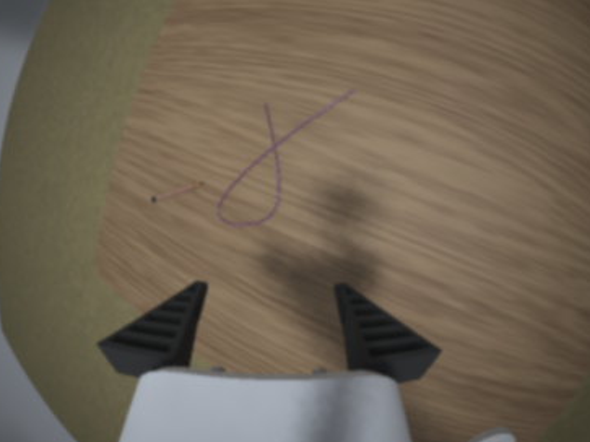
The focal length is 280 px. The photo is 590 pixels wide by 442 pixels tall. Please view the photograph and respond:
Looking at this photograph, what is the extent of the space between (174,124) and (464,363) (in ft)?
1.779

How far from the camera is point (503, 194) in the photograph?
271 millimetres

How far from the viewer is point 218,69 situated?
0.361m

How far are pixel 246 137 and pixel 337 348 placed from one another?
0.998 feet

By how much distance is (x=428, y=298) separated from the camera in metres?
0.305

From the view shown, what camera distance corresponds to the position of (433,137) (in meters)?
0.291

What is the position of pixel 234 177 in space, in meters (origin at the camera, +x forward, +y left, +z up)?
(0.365, 0.080, 0.057)

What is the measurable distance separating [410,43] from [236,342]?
0.473 m

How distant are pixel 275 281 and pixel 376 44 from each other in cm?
33.3

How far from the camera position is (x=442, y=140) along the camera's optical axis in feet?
0.944

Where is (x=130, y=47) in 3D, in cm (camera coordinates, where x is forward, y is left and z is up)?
(140.4, 109.6, 116.8)

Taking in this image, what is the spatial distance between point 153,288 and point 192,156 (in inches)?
9.15

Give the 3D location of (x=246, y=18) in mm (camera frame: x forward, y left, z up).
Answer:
(342, 67, 306)

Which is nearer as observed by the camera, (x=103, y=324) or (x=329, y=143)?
(x=329, y=143)

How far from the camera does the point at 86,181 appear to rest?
1.578m

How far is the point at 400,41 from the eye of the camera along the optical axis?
288mm

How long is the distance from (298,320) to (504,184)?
1.013ft

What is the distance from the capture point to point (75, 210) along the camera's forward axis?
5.393 ft

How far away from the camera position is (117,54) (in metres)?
1.445
